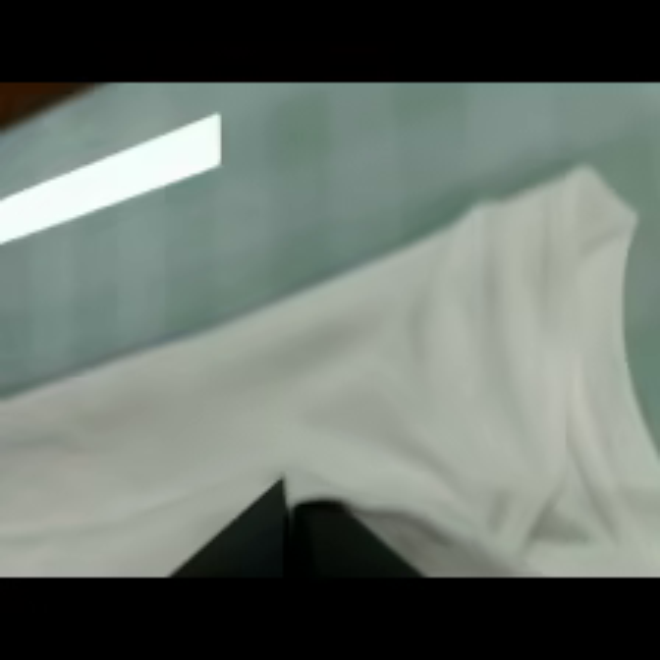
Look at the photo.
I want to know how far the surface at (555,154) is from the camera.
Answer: 12.2 inches
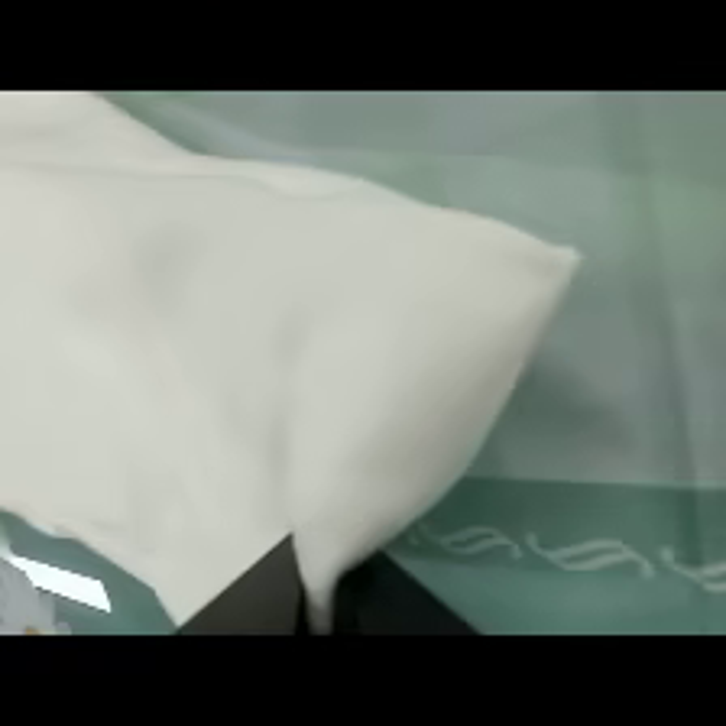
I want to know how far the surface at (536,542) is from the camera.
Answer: 7.3 inches
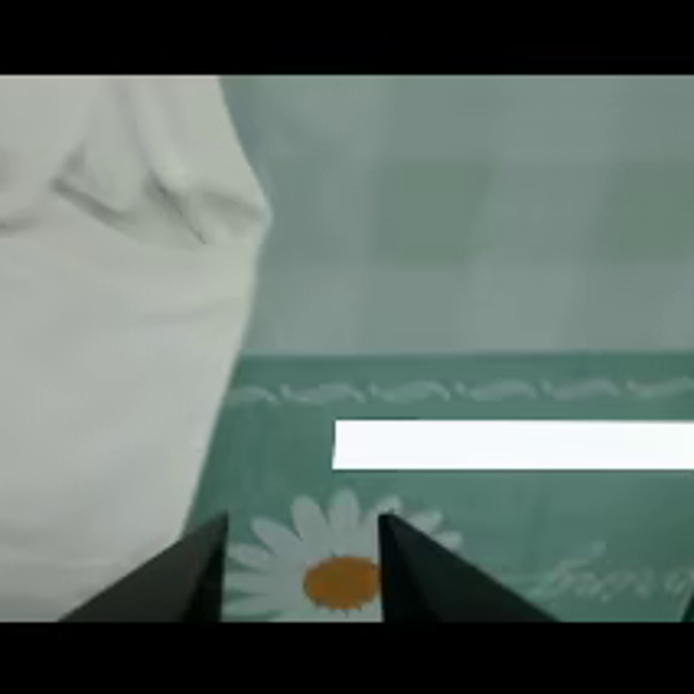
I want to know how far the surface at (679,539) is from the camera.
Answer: 15.4 inches
